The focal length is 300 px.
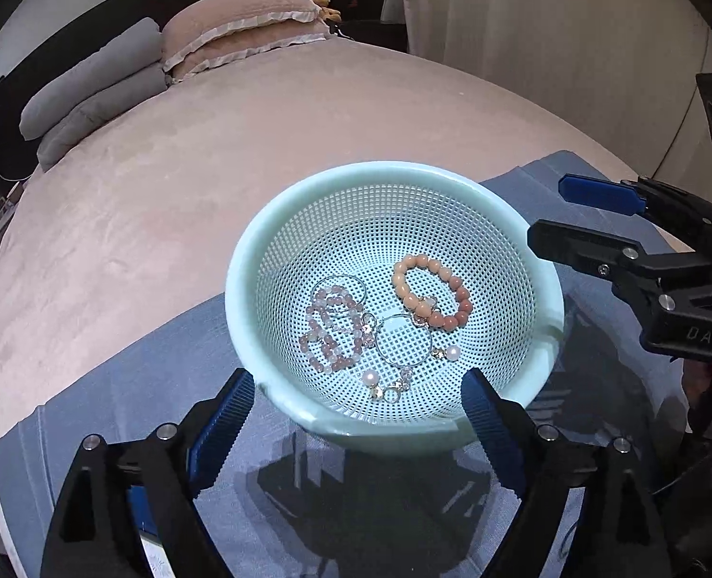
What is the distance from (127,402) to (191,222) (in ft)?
0.66

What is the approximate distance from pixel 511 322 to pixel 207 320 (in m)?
0.24

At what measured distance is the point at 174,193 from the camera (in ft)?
1.07

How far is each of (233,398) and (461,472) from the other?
165 mm

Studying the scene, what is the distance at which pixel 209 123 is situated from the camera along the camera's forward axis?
1.467ft

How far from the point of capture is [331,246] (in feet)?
0.82

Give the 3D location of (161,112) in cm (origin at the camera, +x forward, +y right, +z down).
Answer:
(54.7, -51.1, -46.7)

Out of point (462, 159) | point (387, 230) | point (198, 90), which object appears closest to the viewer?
point (387, 230)

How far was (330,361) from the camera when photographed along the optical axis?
205mm

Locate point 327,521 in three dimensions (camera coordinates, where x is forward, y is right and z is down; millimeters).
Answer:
(150, -19, 153)

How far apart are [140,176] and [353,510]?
526 mm

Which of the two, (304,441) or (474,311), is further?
(474,311)

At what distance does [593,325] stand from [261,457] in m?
0.31

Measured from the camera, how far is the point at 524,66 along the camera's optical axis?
2.629 ft

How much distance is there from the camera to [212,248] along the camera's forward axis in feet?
0.88

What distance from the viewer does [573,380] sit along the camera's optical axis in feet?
0.65

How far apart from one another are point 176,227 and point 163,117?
1.617 ft

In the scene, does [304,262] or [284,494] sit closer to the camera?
[284,494]

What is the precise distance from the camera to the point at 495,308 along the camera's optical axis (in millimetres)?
212

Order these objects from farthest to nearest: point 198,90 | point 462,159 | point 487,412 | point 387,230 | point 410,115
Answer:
point 198,90 > point 410,115 > point 462,159 > point 387,230 > point 487,412

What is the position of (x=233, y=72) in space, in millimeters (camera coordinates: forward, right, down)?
(681, -382, -678)

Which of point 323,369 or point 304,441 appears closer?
point 304,441

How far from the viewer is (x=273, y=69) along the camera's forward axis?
63.9cm
